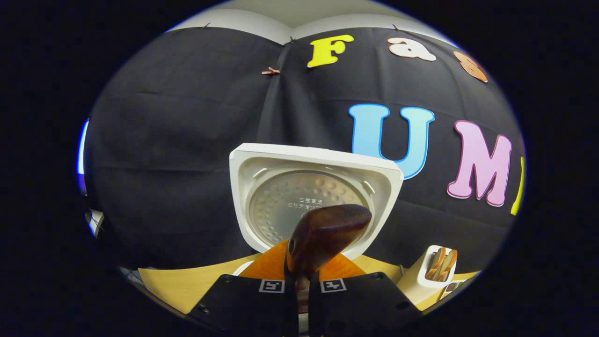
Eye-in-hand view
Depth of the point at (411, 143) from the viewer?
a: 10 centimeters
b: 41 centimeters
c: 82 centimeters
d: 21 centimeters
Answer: b
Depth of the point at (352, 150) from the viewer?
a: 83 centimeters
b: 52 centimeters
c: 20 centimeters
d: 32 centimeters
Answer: b
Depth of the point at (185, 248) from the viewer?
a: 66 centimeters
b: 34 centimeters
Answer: a
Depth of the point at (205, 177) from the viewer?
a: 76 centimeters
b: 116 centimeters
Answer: a
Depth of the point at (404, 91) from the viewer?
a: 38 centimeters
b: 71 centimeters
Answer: a
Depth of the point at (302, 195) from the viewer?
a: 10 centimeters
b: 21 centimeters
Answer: b
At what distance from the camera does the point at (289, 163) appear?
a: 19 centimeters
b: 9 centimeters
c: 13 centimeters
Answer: a
